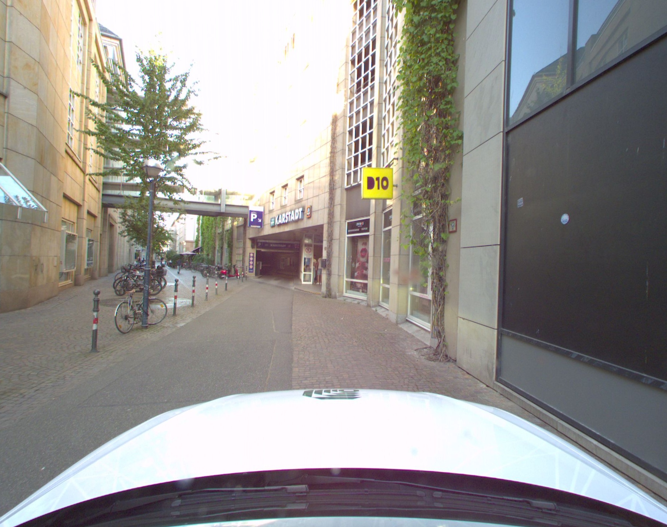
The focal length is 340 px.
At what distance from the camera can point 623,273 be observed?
2.60 meters

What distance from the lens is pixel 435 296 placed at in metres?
6.02

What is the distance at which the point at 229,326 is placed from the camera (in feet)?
27.4

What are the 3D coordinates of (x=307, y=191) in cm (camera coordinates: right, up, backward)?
(-137, 364, -1763)

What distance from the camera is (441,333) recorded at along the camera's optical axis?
19.4 ft

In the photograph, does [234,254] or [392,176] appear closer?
[392,176]

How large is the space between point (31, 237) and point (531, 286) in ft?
39.5

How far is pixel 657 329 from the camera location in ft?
7.73

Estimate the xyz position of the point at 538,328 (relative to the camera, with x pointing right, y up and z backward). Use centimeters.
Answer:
(206, -64, -353)

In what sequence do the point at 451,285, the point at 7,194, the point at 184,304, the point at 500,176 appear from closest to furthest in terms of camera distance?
the point at 500,176 → the point at 451,285 → the point at 7,194 → the point at 184,304

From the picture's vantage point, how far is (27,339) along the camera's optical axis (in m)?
6.46

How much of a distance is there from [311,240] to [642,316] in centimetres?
1925

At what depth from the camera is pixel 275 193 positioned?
22.7m

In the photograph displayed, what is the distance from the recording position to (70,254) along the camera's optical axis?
15241mm

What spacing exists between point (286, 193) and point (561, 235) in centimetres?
1917

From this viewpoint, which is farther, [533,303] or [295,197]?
[295,197]

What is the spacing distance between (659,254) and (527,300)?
4.83ft

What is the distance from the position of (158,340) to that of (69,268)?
1191cm

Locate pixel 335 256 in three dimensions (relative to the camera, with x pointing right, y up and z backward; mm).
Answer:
(27, 299, -14810)

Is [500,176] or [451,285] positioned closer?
[500,176]

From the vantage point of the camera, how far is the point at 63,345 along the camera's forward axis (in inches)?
241

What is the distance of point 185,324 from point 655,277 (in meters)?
8.95

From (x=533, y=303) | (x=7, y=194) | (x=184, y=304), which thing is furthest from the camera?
(x=184, y=304)
